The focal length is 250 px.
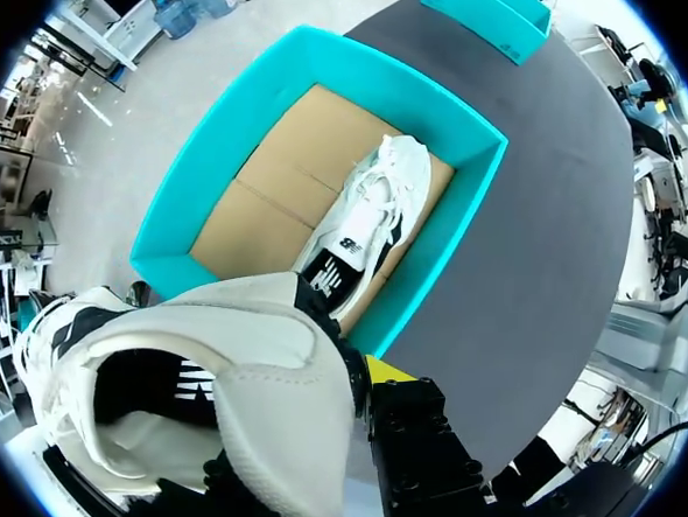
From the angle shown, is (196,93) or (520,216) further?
(196,93)

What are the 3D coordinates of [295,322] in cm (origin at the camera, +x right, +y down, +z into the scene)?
(-1.7, 2.3, 8.6)

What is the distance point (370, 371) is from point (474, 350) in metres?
0.37

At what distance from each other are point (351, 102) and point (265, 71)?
6.32 inches

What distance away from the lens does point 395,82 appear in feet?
0.80

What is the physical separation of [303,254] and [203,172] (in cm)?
17.6

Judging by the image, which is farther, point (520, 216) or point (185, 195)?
point (520, 216)

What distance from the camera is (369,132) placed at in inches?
13.66

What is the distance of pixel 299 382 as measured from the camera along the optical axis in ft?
0.21

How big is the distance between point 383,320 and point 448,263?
0.17 m

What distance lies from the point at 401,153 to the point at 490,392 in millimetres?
466

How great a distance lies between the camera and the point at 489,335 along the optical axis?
369 mm

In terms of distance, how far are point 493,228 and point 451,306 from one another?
5.98 inches

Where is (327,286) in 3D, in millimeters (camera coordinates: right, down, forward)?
(-21, 35, 306)

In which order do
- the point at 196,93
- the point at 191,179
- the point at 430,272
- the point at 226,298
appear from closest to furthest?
the point at 226,298, the point at 430,272, the point at 191,179, the point at 196,93

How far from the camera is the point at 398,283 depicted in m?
0.30

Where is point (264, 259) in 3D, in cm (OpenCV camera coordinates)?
(-11.7, 0.1, 35.0)

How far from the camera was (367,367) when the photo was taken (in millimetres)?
96

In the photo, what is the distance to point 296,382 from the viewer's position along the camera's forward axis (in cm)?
6.3

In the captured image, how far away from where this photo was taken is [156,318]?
0.215 ft

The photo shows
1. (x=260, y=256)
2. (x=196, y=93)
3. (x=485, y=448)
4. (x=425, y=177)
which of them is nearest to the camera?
(x=425, y=177)

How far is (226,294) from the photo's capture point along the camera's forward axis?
9.5 centimetres

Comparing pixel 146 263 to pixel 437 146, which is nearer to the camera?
pixel 146 263
